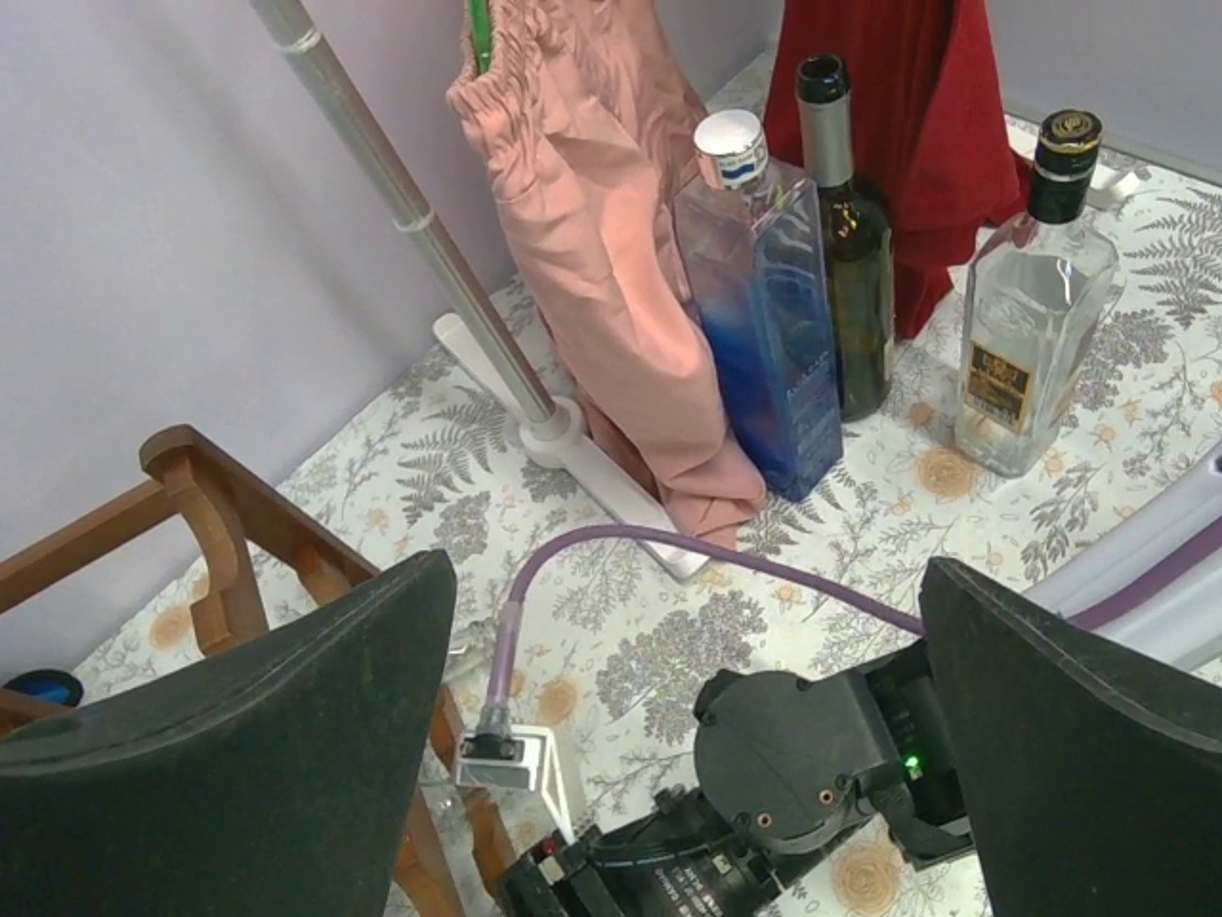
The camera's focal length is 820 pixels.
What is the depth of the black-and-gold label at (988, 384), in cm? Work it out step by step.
Real size ≈ 4.4 cm
Opposite edges: (967, 373), (1028, 405)
Apparent size = √((1028 − 967)² + (405 − 373)²) = 69 px
Distance = focal length × real size ÷ apparent size = 820 × 4.4 ÷ 69 = 52.3 cm
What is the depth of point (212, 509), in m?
0.419
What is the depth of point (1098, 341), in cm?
65.8
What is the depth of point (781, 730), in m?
0.288
